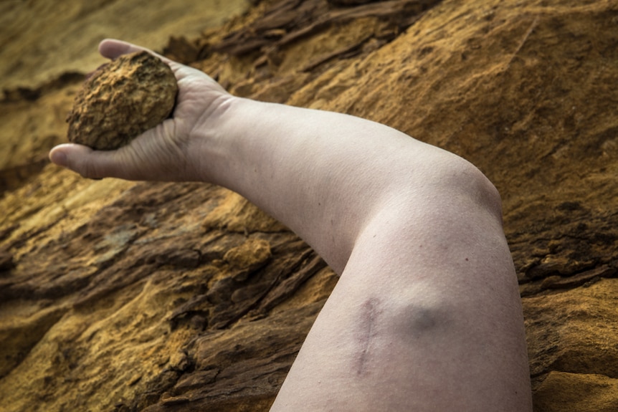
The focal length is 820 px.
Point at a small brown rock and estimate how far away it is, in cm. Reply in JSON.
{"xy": [122, 102], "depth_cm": 62.7}
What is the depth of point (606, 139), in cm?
57.6
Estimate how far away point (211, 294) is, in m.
0.614
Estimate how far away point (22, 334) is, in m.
0.650
